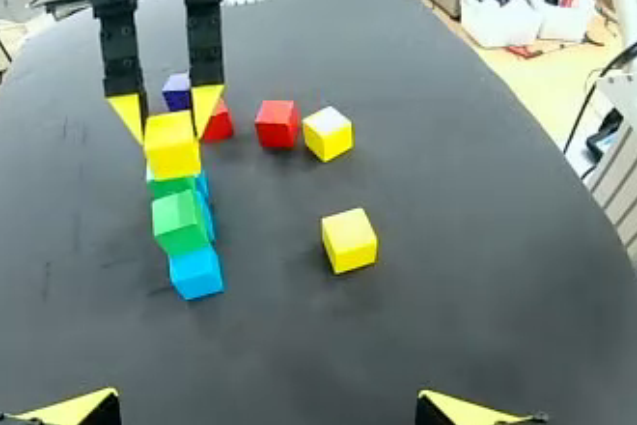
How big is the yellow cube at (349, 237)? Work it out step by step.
Physical size ≈ 3.8 cm
Edges: (341, 213), (359, 267)
Size in the image = √((359 − 341)² + (267 − 213)²) = 57 px
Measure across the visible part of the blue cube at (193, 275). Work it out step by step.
Physical size ≈ 3.3 cm
Edges: (173, 281), (219, 268)
Size in the image = √((219 − 173)² + (281 − 268)²) = 48 px
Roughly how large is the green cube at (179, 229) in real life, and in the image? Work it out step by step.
Physical size ≈ 4.0 cm
Edges: (169, 196), (187, 251)
Size in the image = √((187 − 169)² + (251 − 196)²) = 58 px
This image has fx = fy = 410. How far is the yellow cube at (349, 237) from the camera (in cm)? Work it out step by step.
Distance from the camera = focal length × physical size ÷ size in the image = 410 × 3.8 ÷ 57 = 27.3 cm
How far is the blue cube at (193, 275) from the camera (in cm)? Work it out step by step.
Distance from the camera = focal length × physical size ÷ size in the image = 410 × 3.3 ÷ 48 = 28.2 cm
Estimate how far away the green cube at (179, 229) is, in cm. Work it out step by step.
Distance from the camera = focal length × physical size ÷ size in the image = 410 × 4.0 ÷ 58 = 28.3 cm
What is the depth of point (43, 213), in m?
0.374
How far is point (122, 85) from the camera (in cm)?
22.1
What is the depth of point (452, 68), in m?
0.386
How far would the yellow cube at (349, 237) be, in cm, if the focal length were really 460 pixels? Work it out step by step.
Distance from the camera = focal length × physical size ÷ size in the image = 460 × 3.8 ÷ 57 = 30.7 cm
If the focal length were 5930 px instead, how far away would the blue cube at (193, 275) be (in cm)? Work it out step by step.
Distance from the camera = focal length × physical size ÷ size in the image = 5930 × 3.3 ÷ 48 = 407.7 cm
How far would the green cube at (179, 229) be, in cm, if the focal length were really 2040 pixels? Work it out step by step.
Distance from the camera = focal length × physical size ÷ size in the image = 2040 × 4.0 ÷ 58 = 140.7 cm
